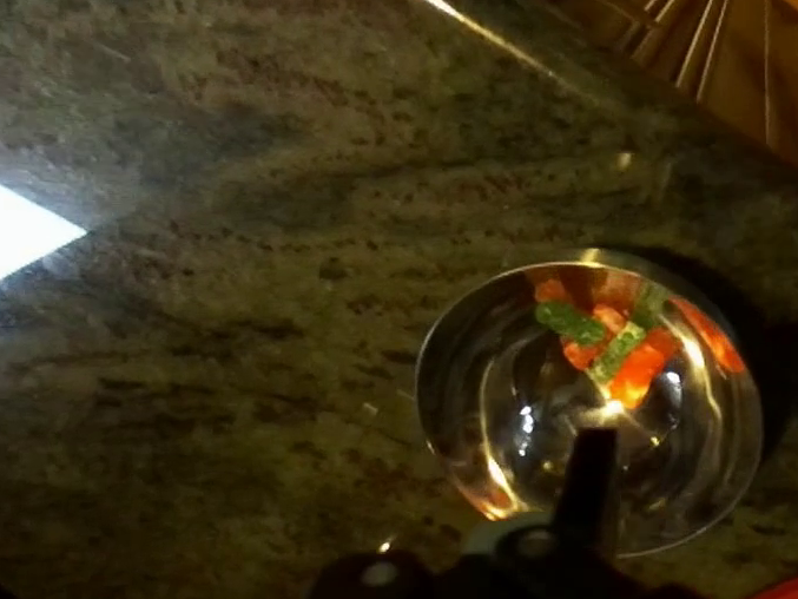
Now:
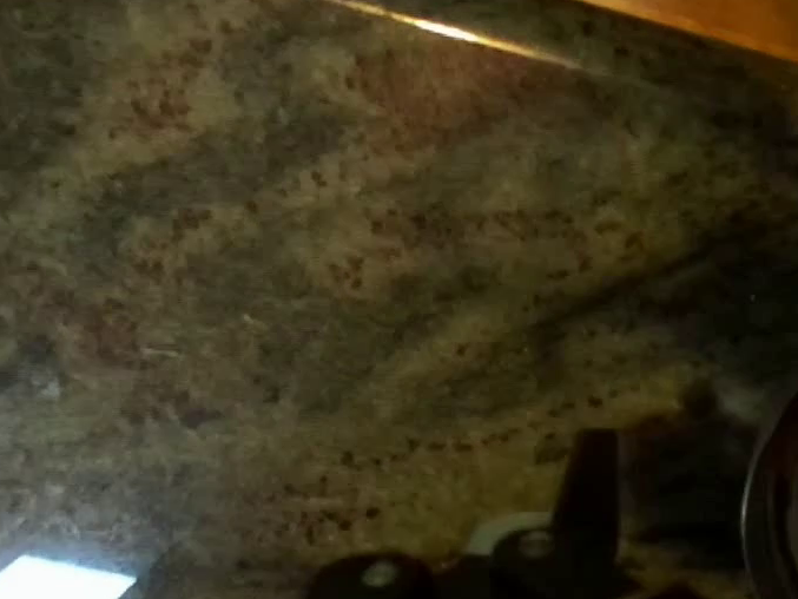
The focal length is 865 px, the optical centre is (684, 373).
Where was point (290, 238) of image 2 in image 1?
[150, 45]
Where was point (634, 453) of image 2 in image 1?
[396, 293]
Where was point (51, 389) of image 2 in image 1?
out of view
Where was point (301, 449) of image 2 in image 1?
[138, 208]
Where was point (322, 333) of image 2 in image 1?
[167, 125]
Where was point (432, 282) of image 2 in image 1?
[258, 114]
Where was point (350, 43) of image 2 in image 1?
out of view
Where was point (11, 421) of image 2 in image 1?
out of view
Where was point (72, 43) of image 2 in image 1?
out of view
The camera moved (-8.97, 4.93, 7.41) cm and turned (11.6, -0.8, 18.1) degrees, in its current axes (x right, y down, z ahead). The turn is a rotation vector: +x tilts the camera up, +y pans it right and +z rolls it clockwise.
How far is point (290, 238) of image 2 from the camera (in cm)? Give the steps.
Match in image 1: (150, 45)
Lens distortion: small
Without the rotation = (150, 45) rotated by (-11.6, 0.8, -18.1) degrees = (139, 401)
Disparity in y = 401 − 238 = 163 px
Pixels from centre = 401 − 373 = 28 px
Depth = (focal length × move down − pixels from centre × move ahead) ÷ disparity = (865 × 4.93 − 28 × 7.41) ÷ 163 = (4264.45 − 207.48) ÷ 163 = 4056.97 ÷ 163 = 24.9 cm
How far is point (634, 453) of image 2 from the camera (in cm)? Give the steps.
Match in image 1: (396, 293)
Lens distortion: small
Without the rotation = (396, 293) rotated by (-11.6, 0.8, -18.1) degrees = (423, 558)
Disparity in x = 423 − 634 = -211 px
Pixels from centre = 423 − 684 = -261 px
Depth = (focal length × move right − pixels from centre × move ahead) ÷ disparity = (865 × (-8.97) − (-261) × 7.41) ÷ (-211) = (-7759.05 − (-1934.01)) ÷ (-211) = -5825.04 ÷ (-211) = 27.6 cm
